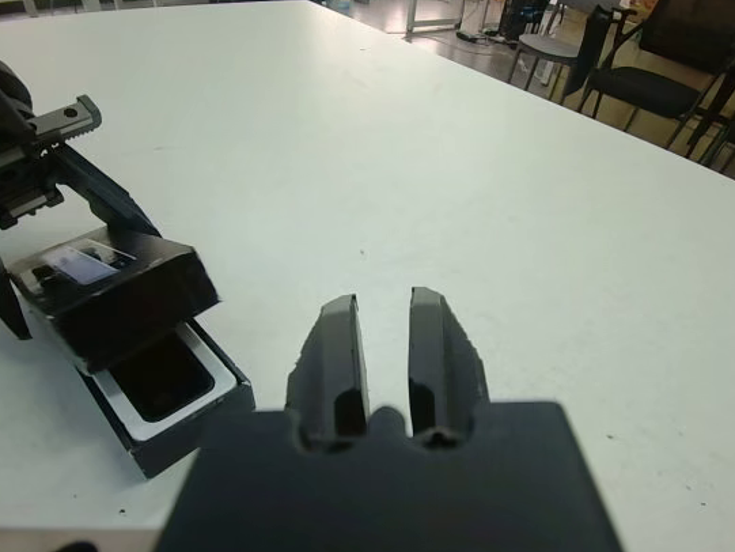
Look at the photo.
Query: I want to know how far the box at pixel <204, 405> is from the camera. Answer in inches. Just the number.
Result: 6.4
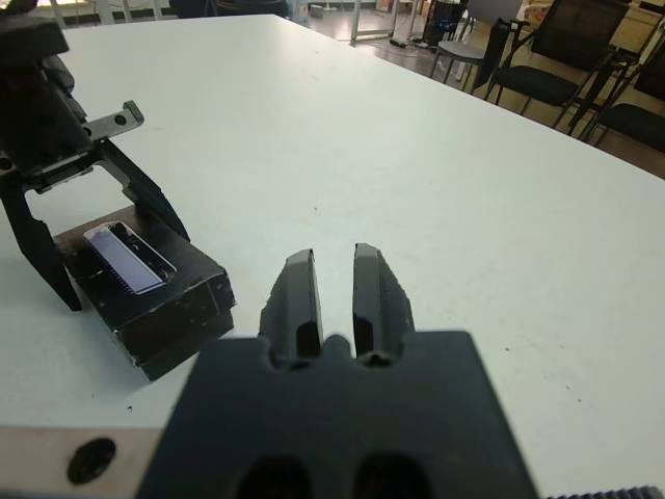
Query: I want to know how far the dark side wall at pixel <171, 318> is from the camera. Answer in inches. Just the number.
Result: 5.9
